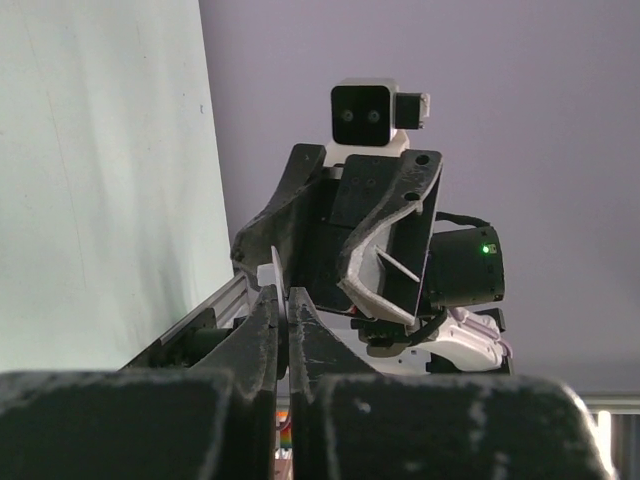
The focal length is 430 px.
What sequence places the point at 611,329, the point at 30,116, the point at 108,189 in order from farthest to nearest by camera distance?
the point at 611,329
the point at 108,189
the point at 30,116

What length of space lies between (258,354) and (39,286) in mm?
339

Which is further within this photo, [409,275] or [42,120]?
[42,120]

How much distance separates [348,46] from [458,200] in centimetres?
35.1

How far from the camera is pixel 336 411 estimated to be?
0.033 m

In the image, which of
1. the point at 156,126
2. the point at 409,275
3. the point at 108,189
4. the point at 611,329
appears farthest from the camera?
the point at 611,329

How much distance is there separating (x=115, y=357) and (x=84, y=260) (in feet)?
0.365

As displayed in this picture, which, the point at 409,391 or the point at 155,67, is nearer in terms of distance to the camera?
the point at 409,391

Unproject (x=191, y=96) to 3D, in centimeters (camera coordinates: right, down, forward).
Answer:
(-21.2, -23.6, 69.3)

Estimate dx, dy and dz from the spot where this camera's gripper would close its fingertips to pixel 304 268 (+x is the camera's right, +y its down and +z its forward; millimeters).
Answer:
(3, -3, 104)

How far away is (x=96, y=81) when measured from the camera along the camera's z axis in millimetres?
441

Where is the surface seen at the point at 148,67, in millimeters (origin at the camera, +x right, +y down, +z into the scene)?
(-229, -230, 556)

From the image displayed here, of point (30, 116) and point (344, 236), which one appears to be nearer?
point (344, 236)

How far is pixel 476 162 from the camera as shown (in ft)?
2.648

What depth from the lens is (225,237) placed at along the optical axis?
807mm

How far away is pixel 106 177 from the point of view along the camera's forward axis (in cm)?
44.5

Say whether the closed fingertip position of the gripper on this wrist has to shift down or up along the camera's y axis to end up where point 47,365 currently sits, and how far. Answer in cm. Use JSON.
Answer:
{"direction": "down", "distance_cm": 8.6}

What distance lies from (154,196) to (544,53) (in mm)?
692

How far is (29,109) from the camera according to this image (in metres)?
0.343

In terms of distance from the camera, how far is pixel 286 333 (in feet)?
0.335

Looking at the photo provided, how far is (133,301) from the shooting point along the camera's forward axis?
48.0cm

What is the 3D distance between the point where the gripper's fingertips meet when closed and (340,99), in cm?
18.2

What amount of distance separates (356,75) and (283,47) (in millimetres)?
148

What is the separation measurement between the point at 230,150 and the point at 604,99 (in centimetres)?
67.1

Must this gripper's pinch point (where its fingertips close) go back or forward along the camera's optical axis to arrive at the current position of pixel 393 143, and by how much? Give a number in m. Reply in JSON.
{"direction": "forward", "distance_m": 0.145}

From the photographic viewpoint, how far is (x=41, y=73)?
1.181 ft

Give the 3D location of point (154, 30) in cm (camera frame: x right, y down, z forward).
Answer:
(-23.1, -29.2, 58.2)
